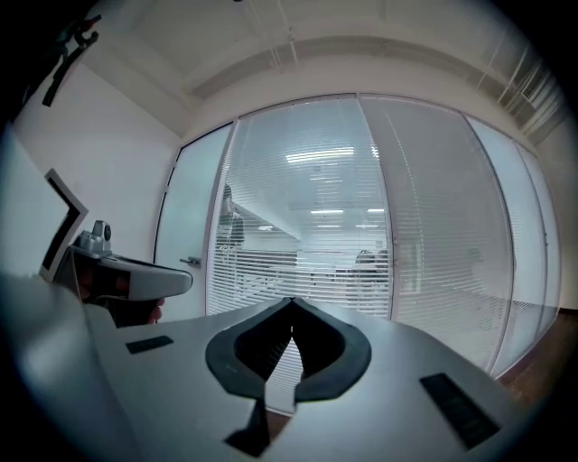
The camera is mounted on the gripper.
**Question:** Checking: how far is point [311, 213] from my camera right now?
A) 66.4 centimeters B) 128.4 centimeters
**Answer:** A

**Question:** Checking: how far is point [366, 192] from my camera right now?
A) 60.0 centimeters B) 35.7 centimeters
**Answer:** A

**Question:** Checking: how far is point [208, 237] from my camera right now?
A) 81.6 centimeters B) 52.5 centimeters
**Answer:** A

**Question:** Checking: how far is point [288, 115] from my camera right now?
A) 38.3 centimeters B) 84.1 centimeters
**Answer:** B

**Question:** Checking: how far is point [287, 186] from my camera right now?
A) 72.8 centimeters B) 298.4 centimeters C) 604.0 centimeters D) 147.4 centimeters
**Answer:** A

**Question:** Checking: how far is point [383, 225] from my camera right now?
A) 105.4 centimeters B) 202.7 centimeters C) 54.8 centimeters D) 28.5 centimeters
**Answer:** C

